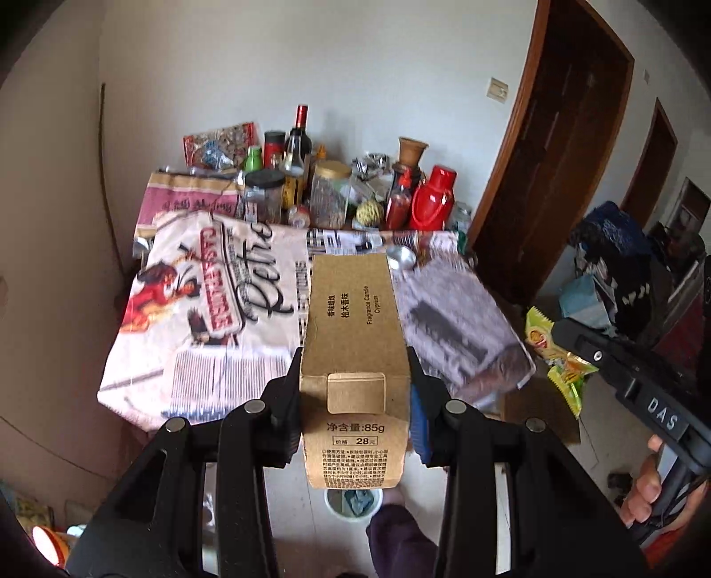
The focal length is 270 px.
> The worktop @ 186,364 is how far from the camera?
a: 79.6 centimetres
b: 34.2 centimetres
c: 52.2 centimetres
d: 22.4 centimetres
b: 34.2 centimetres
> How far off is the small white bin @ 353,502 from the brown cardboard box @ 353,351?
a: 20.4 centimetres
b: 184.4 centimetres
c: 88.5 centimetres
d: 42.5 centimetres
c: 88.5 centimetres
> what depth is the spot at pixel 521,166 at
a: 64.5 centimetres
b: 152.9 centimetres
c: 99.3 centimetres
b: 152.9 centimetres
